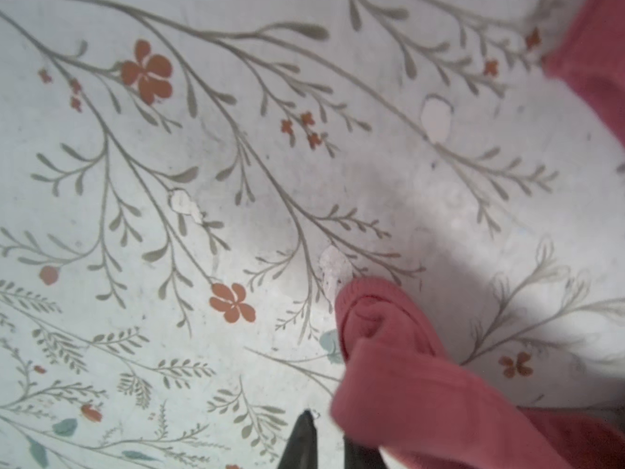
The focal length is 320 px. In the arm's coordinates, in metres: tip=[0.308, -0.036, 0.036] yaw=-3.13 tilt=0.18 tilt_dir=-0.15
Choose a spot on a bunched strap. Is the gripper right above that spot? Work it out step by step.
Bunched strap: at (378, 323)
Spot straight below the gripper: (347, 363)
Gap right in the picture ≈ 0.011 m
Gap up in the picture ≈ 0.022 m
Picture right, in the arm's axes = (cos(yaw), sin(yaw)) = (cos(-3.13), sin(-3.13)) = (-1.000, -0.012)
Picture up, in the arm's axes = (-sin(yaw), cos(yaw)) = (0.012, -1.000)
Move = gap right * picture right + gap up * picture up = 0.011 * (-1.000, -0.012) + 0.022 * (0.012, -1.000) = (-0.011, -0.022) m
New position = tip + move = (0.308, -0.036) + (-0.011, -0.022) = (0.297, -0.058) m
Length of the move = sqrt((-0.011)^2 + (-0.022)^2) = 0.025 m
Lined up (within 0.02 m)? 0.025 >= 0.02, so no
